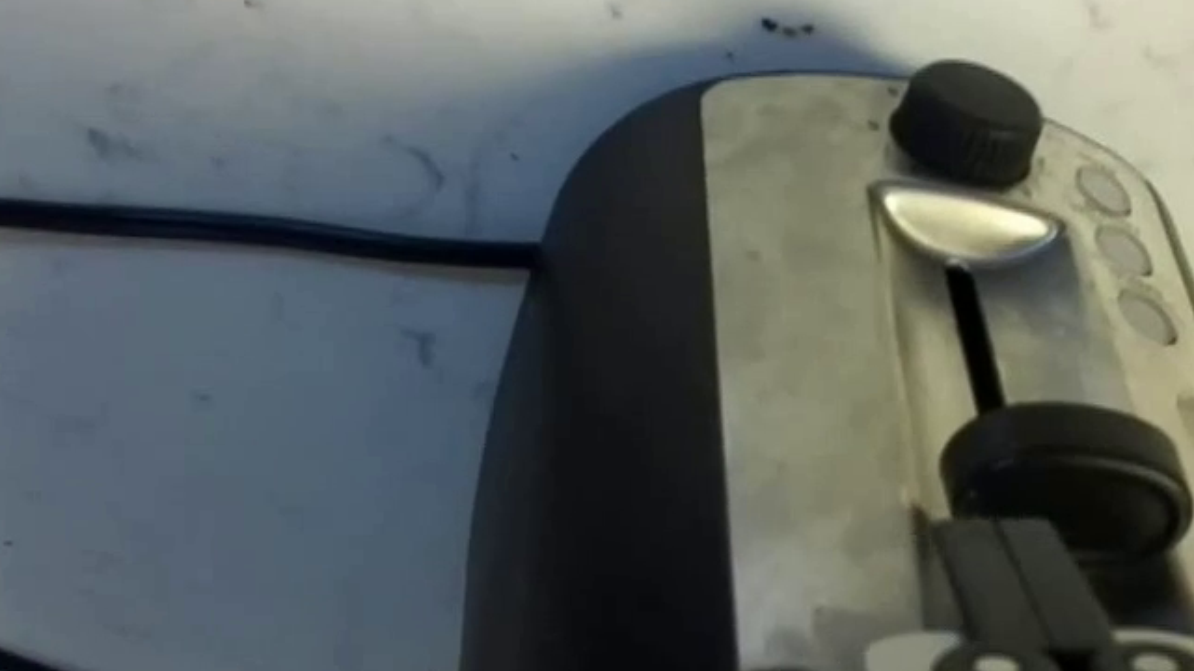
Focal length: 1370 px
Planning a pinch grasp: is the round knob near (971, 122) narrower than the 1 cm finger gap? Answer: No.
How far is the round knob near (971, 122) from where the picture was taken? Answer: Approximately 0.252 m.
